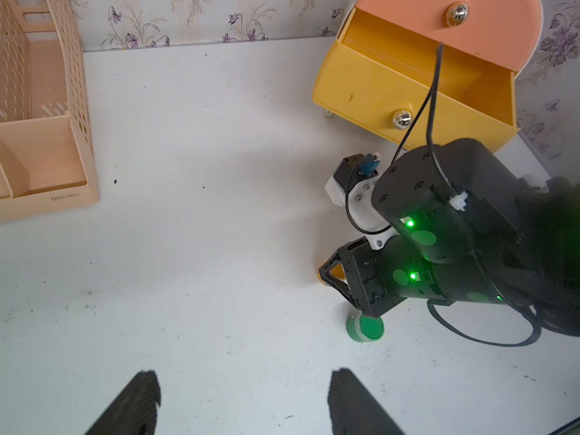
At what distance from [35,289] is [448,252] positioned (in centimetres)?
41.6

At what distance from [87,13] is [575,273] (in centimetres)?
63.7

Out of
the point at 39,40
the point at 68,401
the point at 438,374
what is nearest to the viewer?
the point at 68,401

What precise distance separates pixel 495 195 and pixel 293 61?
0.495 meters

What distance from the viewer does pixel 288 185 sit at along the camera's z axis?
1.518ft

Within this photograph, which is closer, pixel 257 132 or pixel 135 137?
pixel 135 137

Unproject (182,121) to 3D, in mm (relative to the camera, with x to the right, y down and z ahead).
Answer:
(-176, -146, 457)

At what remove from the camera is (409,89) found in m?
0.353

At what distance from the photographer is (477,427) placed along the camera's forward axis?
1.295ft

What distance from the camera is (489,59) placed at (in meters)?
0.396

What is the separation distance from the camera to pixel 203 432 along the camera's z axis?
0.303m

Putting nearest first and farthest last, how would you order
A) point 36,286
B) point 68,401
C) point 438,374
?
point 68,401, point 36,286, point 438,374

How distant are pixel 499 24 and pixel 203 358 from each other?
0.486 m

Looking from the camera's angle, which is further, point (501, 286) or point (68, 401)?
point (68, 401)

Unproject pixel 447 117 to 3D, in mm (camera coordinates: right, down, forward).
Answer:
(175, -107, 365)

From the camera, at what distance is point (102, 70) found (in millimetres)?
452

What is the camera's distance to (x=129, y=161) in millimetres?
402

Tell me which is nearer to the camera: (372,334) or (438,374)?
(372,334)

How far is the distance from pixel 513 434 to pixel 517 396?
0.045m

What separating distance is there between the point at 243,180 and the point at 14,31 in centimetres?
40.1

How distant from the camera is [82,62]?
43.9 centimetres

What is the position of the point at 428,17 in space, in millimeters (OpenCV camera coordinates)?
(158, -219, 372)

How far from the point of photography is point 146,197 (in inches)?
15.25
